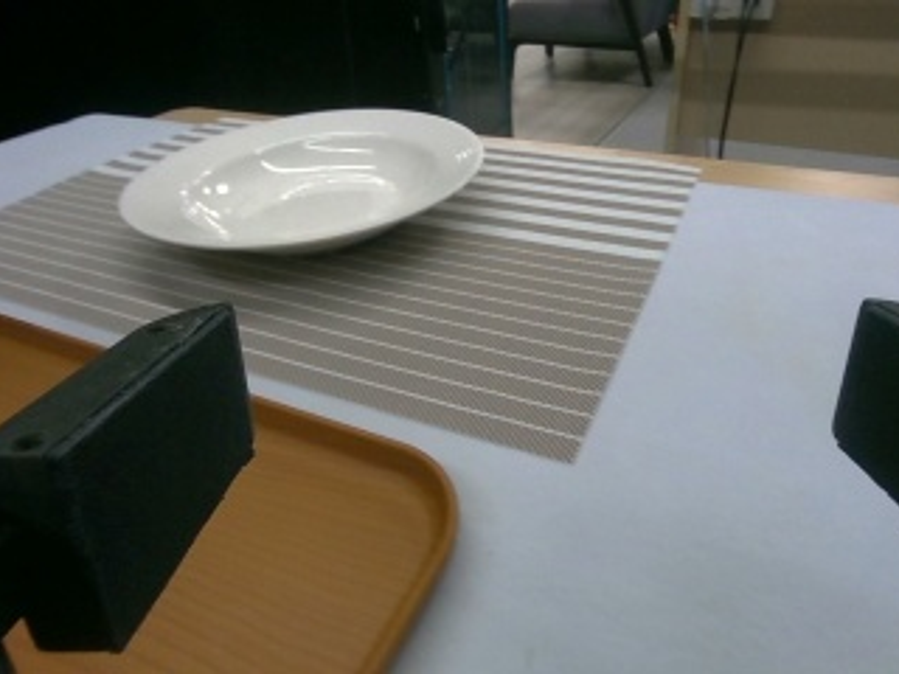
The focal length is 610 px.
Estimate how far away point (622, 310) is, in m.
0.29
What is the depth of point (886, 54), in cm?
125.0
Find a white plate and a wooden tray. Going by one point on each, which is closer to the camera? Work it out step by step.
White plate: at (299, 183), depth ≈ 41.9 cm
Wooden tray: at (313, 568), depth ≈ 18.1 cm
Depths: 18.1 < 41.9
Closer to the camera: wooden tray
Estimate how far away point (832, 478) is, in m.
0.21
